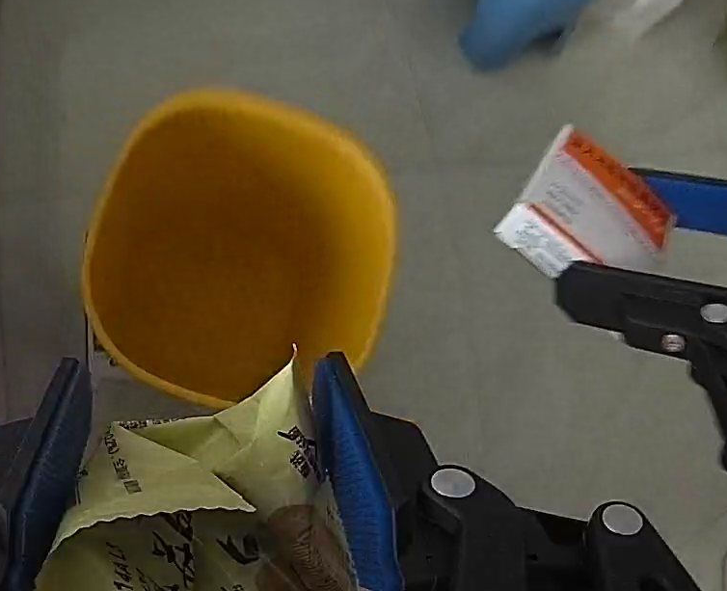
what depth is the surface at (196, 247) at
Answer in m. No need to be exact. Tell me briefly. From the viewpoint of this photo, the surface at (196, 247) is 0.59 meters away.
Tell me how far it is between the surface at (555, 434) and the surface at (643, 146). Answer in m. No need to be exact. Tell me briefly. From the surface at (555, 434) to the surface at (643, 146) it is 0.62 meters.
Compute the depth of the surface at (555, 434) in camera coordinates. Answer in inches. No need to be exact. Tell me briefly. The surface at (555, 434) appears at a camera distance of 37 inches.
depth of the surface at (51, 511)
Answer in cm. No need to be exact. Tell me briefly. From the lens, the surface at (51, 511) is about 8 centimeters away.
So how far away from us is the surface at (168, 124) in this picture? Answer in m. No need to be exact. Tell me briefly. The z-distance from the camera to the surface at (168, 124) is 0.40 meters.
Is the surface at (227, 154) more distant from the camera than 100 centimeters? No.
